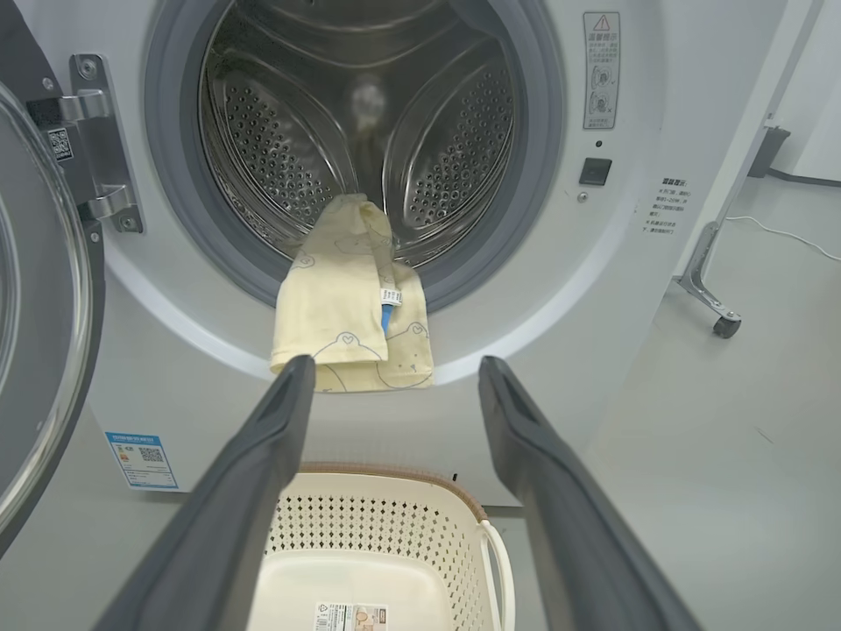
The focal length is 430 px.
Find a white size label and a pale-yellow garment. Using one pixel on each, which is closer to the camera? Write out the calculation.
White size label: at (600, 106), depth ≈ 33.3 cm
Pale-yellow garment: at (328, 305), depth ≈ 41.5 cm
Depths: 33.3 < 41.5
Closer: white size label
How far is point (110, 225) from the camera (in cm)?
37.8
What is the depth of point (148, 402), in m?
0.480
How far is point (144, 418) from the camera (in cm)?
49.6
